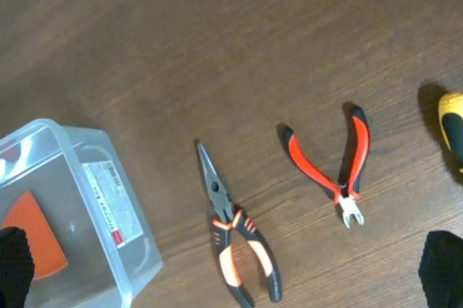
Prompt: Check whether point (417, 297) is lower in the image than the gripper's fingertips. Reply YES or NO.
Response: YES

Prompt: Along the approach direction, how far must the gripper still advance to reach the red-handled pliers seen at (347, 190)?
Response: Roughly 9.1 in

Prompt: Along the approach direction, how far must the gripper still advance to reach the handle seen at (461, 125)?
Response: Roughly 8.8 in

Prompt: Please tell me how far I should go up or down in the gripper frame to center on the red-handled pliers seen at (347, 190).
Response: Down by 6.2 in

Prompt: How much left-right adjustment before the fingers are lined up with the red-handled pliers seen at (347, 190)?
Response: Right by 4.3 in

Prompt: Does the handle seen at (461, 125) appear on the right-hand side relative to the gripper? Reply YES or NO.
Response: YES

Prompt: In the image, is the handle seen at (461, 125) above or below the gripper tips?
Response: Above

